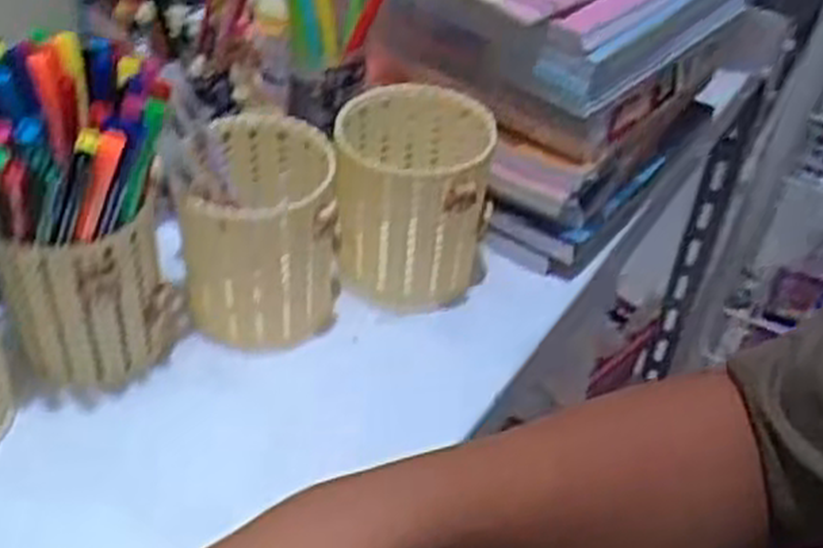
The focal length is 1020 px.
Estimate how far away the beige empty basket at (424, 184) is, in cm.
59.1
